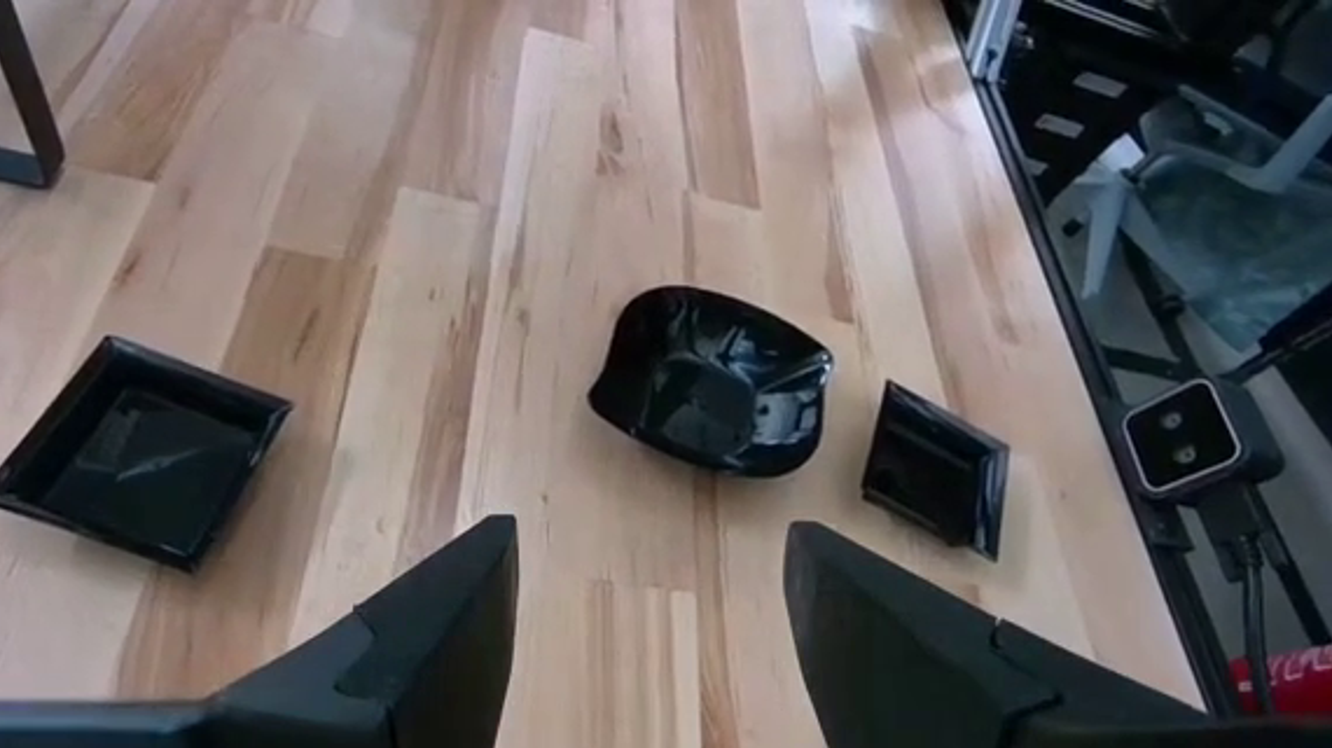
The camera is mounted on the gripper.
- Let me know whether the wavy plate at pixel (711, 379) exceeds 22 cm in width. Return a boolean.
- false
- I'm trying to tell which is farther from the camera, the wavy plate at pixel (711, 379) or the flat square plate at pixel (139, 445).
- the wavy plate
